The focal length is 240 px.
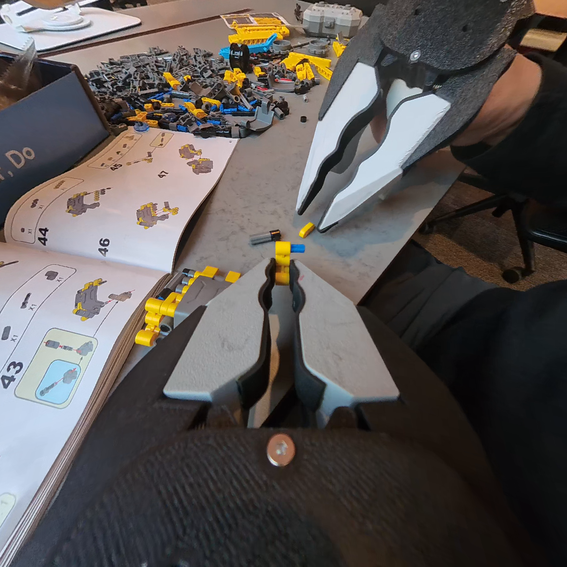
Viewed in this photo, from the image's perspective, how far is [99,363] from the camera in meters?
0.124

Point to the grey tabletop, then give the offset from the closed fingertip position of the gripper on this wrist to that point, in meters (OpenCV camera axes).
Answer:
(264, 184), offset (-0.018, -0.078, 0.071)

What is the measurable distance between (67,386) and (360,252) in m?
0.196

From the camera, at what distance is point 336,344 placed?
0.079m

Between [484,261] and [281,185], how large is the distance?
3.906ft

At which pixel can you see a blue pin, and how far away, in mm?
(298, 249), 131 mm

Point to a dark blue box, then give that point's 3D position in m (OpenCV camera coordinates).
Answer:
(46, 128), at (-0.196, -0.128, 0.197)

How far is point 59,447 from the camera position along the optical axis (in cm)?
10.9

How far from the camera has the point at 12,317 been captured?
131mm

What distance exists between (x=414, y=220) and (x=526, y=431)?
0.154 meters

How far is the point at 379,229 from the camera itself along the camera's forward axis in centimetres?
19.8

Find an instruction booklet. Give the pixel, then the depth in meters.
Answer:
(101,220), 0.173 meters

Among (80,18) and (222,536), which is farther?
(80,18)

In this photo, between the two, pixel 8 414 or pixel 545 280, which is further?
pixel 545 280

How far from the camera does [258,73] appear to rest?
1.141ft

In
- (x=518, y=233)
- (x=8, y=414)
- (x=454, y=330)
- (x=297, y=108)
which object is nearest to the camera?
(x=8, y=414)

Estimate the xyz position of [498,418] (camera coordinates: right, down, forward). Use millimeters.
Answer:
(118, 74, 130)

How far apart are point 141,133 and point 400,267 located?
334mm

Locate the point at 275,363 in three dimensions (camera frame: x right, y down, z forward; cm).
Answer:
(-0.4, 4.7, 13.9)

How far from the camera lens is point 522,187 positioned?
0.776 ft

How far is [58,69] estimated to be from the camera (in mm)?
215
